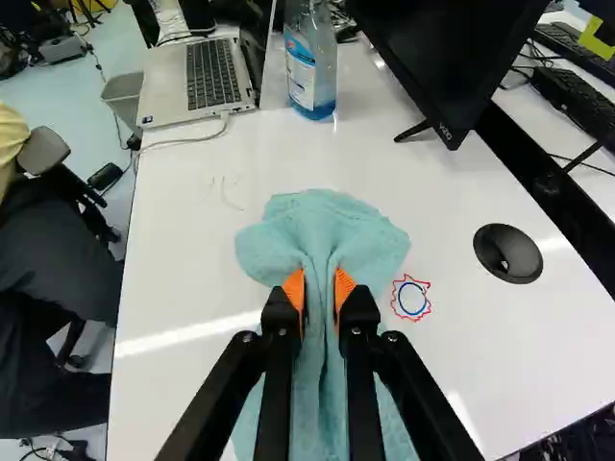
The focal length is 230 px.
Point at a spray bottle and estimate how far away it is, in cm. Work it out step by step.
Location: (311, 67)
Edges: (286, 61), (337, 57)
Size in the image = sqrt((337 - 286)^2 + (61 - 57)^2) = 51 px
Physical size: about 8.6 cm
Depth = focal length * physical size / size in the image = 230 * 8.6 / 51 = 38.8 cm
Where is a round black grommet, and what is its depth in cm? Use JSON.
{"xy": [507, 254], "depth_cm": 30.6}
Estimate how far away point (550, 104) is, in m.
0.451
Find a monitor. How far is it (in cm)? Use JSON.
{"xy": [447, 58], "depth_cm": 30.6}
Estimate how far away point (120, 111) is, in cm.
121.9
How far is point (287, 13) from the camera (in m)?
0.333
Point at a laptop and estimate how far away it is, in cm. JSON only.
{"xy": [197, 79], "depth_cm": 48.4}
